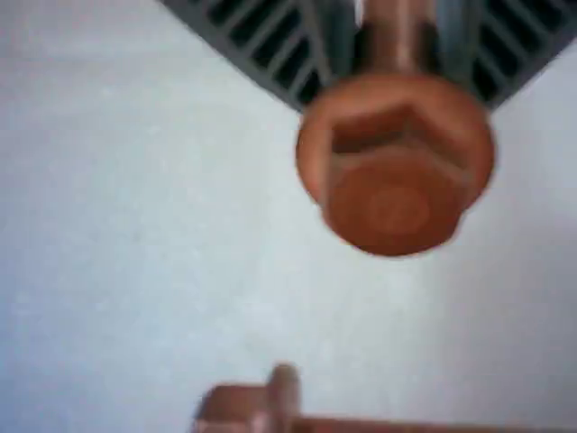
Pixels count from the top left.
the camera and point 218,157 less than 10 cm apart?
Answer:
no
need distance point 190,134 to point 82,125
Give it in cm.
Answer:
About 3.1 cm apart.
Let me know the depth of point 172,77. Give it in cm.
Answer:
11.2 cm from the camera.
depth from camera for point 82,125
Give it in cm.
Answer:
It's about 12.1 cm away.
How far away does point 190,134 sit from the point where this was shot (cm)?
Answer:
Somewhere near 12.4 cm.
Find the distance between point 113,86 and the camera. Give it in cm.
Answer:
The camera is 11.3 cm from point 113,86.
Depth estimate for point 44,151, please. Give it in cm.
Answer:
The camera is 12.7 cm from point 44,151.
